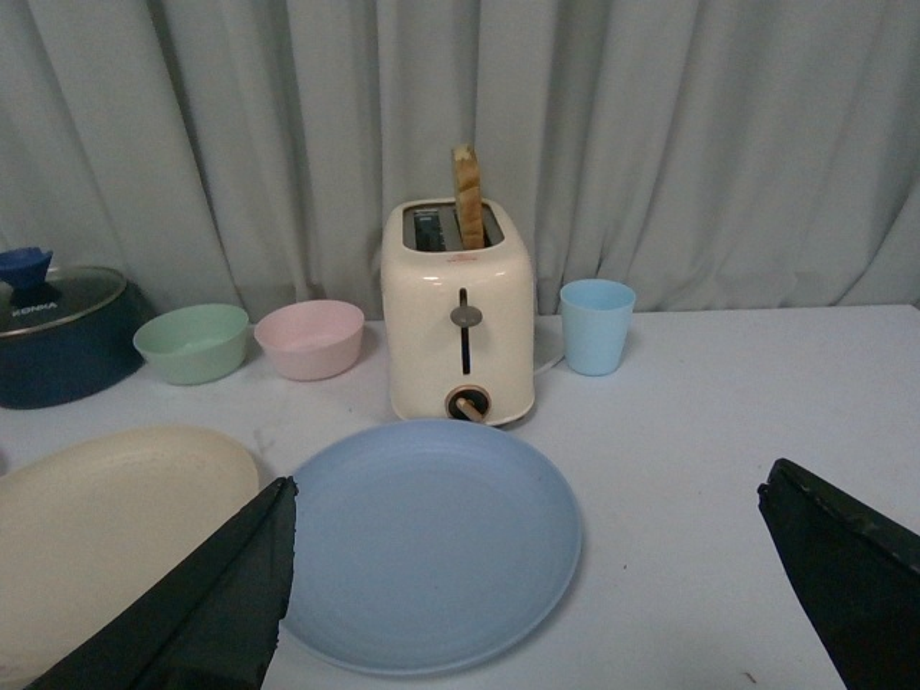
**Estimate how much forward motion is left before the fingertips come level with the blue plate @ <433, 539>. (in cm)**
21.9cm

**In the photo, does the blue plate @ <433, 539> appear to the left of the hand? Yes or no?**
Yes

